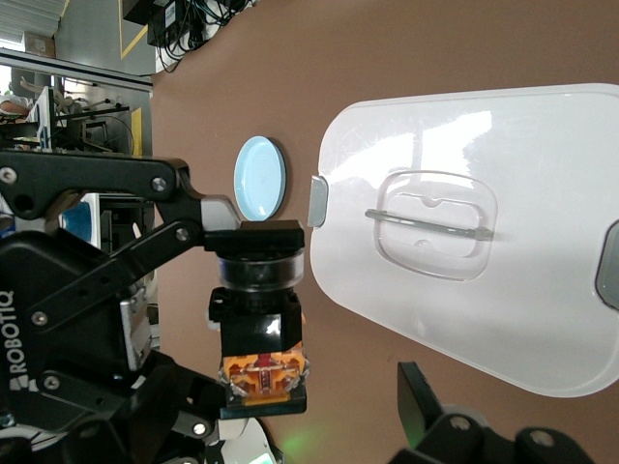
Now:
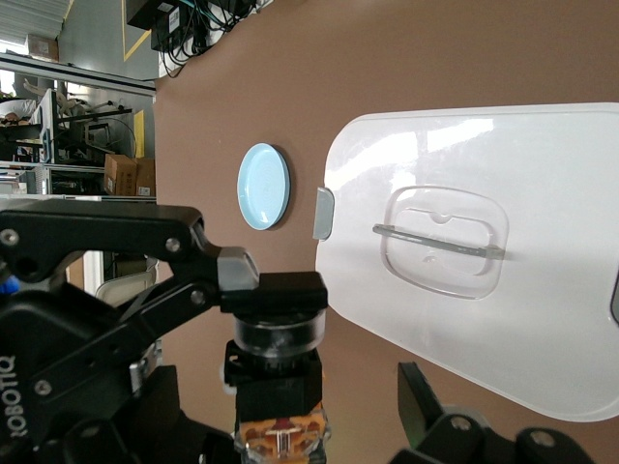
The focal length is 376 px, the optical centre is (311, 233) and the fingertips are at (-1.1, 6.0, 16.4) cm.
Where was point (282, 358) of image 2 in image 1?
[262, 294]
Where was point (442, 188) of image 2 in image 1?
[433, 172]
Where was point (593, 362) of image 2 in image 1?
[578, 337]
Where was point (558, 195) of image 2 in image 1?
[545, 176]
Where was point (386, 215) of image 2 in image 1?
[378, 200]
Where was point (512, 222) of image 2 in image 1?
[500, 204]
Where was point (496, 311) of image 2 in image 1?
[485, 292]
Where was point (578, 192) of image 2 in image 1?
[565, 173]
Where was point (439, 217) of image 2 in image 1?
[430, 201]
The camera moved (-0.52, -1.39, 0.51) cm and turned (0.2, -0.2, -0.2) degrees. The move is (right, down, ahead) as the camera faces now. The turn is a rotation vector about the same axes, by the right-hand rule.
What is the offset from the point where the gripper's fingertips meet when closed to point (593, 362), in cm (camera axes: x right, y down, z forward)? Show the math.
Same point in image 1: (578, 337)
Lens distortion: small
With the camera's turn undone = (578, 337) rotated by (-0.2, 0.2, 0.2) degrees = (580, 340)
Parallax in y = 340 - 362 = -22 px
Pixels from centre = 340 - 233 = 107 px
Depth = (focal length × move down - pixels from centre × move ahead) / parallax = (376 × (-1.39) - 107 × 0.51) / (-22) = (-522.64 - 54.57) / (-22) = -577.21 / (-22) = 26.2 cm
Right of the camera ≈ 19.9 cm
Down from the camera ≈ 9.2 cm
From the fingertips = (right, down, depth) - fingertips = (19.9, 9.2, 26.2) - (-1.1, 6.0, 16.4) = (21.0, 3.2, 9.8) cm
Is that point where the fingertips would close? no
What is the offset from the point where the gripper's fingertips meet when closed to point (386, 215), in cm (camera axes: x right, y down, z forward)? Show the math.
Same point in image 1: (378, 200)
Lens distortion: small
With the camera's turn undone = (378, 200) rotated by (-0.2, 0.2, 0.2) degrees = (379, 202)
Parallax in y = 202 - 215 = -13 px
Pixels from centre = 202 - 233 = -31 px
Depth = (focal length × move down - pixels from centre × move ahead) / parallax = (376 × (-1.39) - (-31) × 0.51) / (-13) = (-522.64 - (-15.81)) / (-13) = -506.83 / (-13) = 39.0 cm
Right of the camera = (x - centre x) × depth / focal length = (386 - 311) × 39.0 / 376 = 7.8 cm
Down from the camera = (y - centre y) × depth / focal length = (215 - 233) × 39.0 / 376 = -1.9 cm
From the fingertips = (right, down, depth) - fingertips = (7.8, -1.9, 39.0) - (-1.1, 6.0, 16.4) = (8.9, -7.9, 22.6) cm
Is that point where the fingertips would close? no
